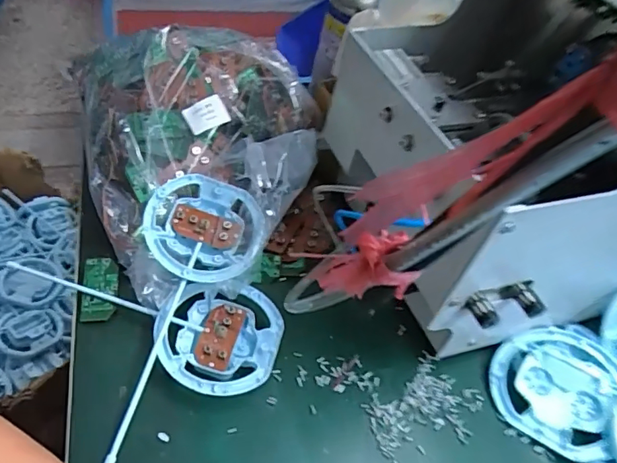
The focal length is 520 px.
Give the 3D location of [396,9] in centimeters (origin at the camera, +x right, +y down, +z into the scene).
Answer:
(8.2, -21.3, 50.4)

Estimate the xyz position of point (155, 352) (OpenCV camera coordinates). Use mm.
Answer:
(-120, 94, 393)

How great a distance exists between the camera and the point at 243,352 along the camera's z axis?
42.5 cm

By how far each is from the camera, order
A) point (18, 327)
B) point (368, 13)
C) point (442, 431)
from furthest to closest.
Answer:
point (18, 327) → point (368, 13) → point (442, 431)

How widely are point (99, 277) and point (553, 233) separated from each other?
0.355 m

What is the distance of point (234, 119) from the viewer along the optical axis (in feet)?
1.656

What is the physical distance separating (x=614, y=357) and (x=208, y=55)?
1.531 ft

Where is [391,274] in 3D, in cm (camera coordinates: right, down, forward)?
(3.5, 1.8, 23.0)

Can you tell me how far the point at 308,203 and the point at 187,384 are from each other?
0.215 metres

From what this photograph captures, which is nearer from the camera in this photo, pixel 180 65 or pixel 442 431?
pixel 442 431

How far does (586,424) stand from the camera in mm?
439

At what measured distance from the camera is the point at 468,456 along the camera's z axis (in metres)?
0.419

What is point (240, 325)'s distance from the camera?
42.8 cm

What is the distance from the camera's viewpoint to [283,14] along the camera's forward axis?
5.555ft

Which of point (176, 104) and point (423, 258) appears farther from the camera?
point (176, 104)

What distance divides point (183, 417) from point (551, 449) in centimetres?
29.1

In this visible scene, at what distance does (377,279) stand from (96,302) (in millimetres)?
289

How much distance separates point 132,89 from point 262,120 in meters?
0.133

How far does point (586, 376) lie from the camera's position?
459mm

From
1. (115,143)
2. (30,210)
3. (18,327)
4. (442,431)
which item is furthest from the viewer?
(30,210)

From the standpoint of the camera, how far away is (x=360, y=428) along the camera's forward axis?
41.3 centimetres

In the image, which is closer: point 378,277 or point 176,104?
point 378,277

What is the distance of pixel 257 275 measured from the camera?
0.486m
